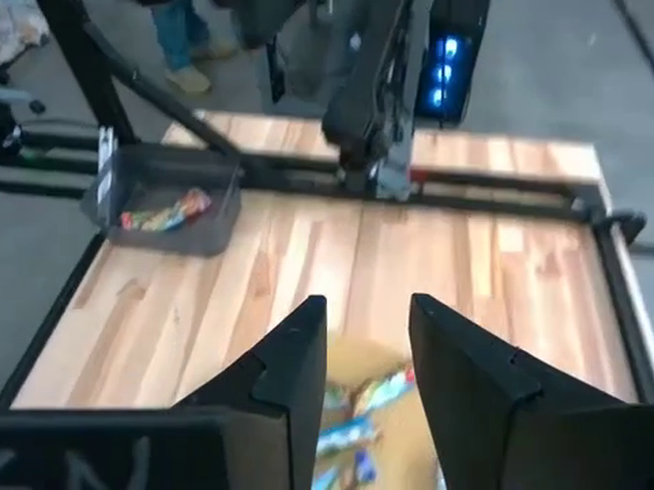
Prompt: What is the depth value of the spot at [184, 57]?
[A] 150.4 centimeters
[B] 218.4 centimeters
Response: [B] 218.4 centimeters

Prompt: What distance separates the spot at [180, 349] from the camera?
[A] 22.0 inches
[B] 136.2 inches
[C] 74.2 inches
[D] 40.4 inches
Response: [A] 22.0 inches

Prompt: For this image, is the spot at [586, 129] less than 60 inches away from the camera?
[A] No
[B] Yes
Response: [A] No

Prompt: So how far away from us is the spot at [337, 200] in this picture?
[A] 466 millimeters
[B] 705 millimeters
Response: [B] 705 millimeters

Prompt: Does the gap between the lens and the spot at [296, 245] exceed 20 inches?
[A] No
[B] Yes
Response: [B] Yes

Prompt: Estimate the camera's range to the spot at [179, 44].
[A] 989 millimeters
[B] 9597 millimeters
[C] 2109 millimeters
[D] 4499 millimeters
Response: [C] 2109 millimeters

